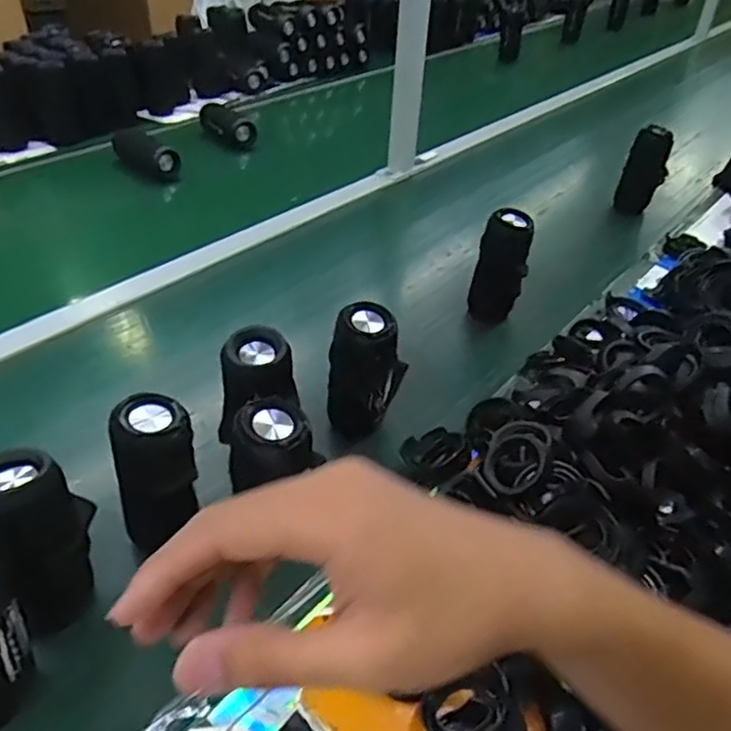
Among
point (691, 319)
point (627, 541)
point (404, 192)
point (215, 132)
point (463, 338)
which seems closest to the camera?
point (627, 541)

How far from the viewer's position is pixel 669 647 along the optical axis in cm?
28.2

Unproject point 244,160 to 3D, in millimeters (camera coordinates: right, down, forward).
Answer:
(-279, -474, 1520)

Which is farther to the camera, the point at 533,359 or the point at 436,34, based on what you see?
the point at 436,34

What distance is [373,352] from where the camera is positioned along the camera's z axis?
679 mm

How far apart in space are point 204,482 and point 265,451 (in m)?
0.252

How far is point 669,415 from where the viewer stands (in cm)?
65.7

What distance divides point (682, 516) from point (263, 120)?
5.232 feet

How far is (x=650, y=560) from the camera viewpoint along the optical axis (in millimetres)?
533

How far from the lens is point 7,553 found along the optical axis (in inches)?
18.91

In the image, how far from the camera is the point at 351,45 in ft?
6.609

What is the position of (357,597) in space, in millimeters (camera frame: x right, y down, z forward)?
(-3, 84, 239)

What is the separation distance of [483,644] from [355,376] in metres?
0.462

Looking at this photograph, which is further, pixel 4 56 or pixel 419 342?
pixel 4 56

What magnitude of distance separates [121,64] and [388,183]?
67.4cm

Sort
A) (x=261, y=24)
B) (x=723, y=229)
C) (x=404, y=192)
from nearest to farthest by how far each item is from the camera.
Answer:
(x=723, y=229), (x=404, y=192), (x=261, y=24)

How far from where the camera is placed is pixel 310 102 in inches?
80.02

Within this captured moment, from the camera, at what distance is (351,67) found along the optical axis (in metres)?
2.057

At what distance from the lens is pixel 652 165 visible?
125.6 centimetres

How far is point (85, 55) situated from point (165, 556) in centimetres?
149.2

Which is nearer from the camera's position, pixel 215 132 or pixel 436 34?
pixel 215 132

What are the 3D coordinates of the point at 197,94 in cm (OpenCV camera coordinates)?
(-43.7, -70.6, 171.6)

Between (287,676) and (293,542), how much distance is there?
4.7cm
